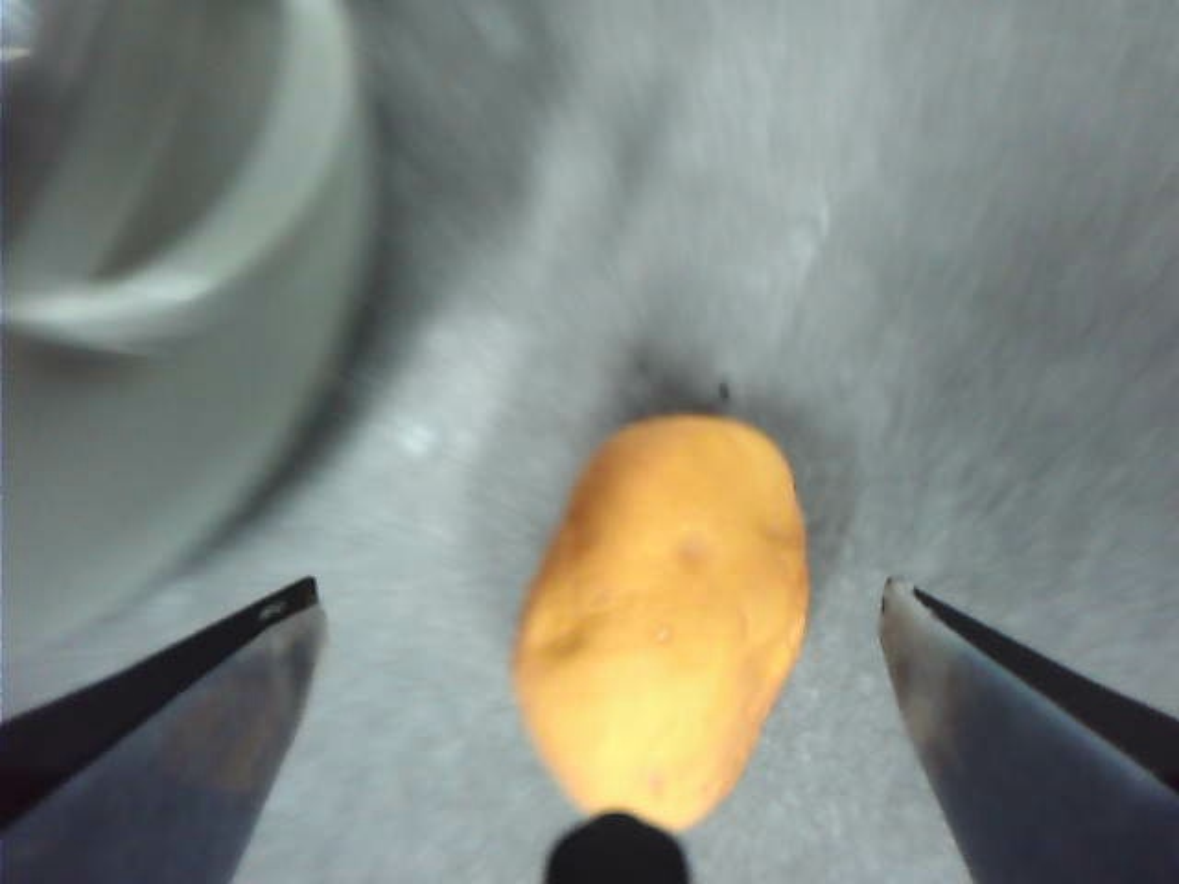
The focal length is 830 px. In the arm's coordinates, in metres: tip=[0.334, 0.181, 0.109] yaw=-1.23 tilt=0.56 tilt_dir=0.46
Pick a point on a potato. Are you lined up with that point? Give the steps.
Potato: pixel (665, 606)
Where the gripper would land: (617, 599)
Gap right in the picture ≈ 0.010 m
Gap up in the picture ≈ -0.001 m
Picture right, in the arm's axes = (cos(yaw), sin(yaw)) = (cos(-1.23), sin(-1.23)) = (0.334, -0.942)
Picture up, in the arm's axes = (-sin(yaw), cos(yaw)) = (0.942, 0.334)
Move = gap right × picture right + gap up × picture up = 0.010 × (0.334, -0.942) + (-0.001) × (0.942, 0.334) = (0.002, -0.010) m
New position = tip + move = (0.334, 0.181) + (0.002, -0.010) = (0.336, 0.171) m
Length of the move = √(0.002² + (-0.010)²) = 0.010 m
Lined up (within 0.02 m)? 0.010 < 0.02, so yes
